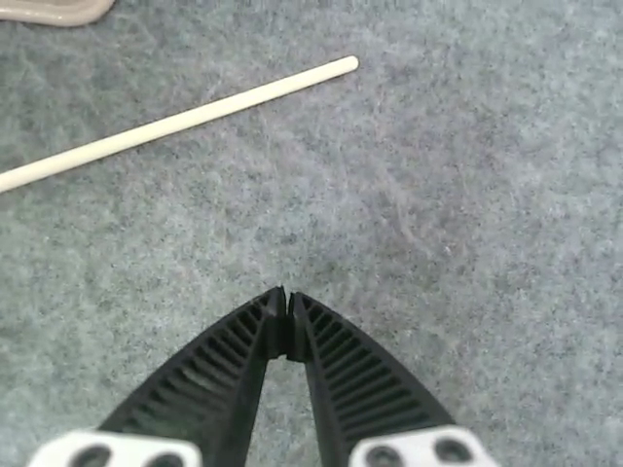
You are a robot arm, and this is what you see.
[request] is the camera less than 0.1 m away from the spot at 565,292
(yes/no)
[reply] No
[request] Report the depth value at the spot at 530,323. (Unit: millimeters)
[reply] About 176 mm
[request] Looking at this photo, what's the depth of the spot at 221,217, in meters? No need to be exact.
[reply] About 0.16 m
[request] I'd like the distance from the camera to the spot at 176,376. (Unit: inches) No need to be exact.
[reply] About 4 in
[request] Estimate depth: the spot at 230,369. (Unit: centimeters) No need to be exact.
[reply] About 10 cm
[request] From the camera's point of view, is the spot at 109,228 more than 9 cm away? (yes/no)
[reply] Yes
